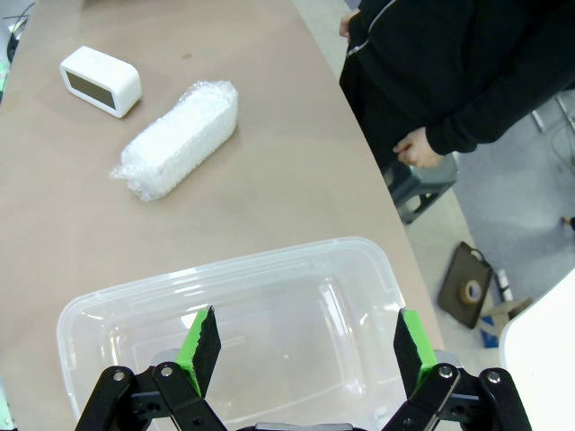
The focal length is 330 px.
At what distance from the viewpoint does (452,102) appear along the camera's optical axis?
20.27 inches

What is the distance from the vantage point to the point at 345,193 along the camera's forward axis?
1.481 feet

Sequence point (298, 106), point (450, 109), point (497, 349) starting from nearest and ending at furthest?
point (298, 106) < point (450, 109) < point (497, 349)

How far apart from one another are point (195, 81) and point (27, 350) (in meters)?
0.46

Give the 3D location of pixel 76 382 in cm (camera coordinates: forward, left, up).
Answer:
(21.8, 18.6, -14.2)

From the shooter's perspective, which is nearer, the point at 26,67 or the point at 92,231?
the point at 92,231

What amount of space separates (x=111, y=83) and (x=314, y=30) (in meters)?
1.87

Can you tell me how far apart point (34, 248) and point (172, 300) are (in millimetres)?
209

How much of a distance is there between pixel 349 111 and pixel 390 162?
1.000 feet

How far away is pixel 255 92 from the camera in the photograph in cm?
47.9

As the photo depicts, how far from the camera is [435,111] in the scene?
549 millimetres

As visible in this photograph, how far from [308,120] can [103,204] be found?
318 millimetres

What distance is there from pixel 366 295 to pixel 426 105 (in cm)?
40.1

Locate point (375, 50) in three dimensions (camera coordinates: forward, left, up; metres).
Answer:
(0.555, -0.168, 0.331)

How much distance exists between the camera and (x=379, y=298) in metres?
0.33

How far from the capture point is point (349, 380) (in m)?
0.37

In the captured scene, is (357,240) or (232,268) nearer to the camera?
(232,268)

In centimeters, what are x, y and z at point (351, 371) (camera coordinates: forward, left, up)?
(37.0, -7.9, -18.5)

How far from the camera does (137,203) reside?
15.12 inches

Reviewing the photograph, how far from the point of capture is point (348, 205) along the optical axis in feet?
1.47

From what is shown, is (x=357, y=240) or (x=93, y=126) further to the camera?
(x=93, y=126)

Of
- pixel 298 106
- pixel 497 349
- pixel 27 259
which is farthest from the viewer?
pixel 497 349

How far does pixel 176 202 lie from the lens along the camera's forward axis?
39.6 centimetres
